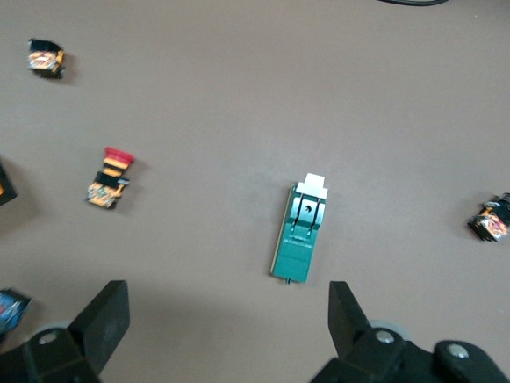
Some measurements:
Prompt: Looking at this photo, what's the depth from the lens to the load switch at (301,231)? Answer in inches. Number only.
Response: 17.0

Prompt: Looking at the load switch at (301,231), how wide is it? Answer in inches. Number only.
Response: 1.8

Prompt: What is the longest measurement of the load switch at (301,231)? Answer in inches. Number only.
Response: 5.5

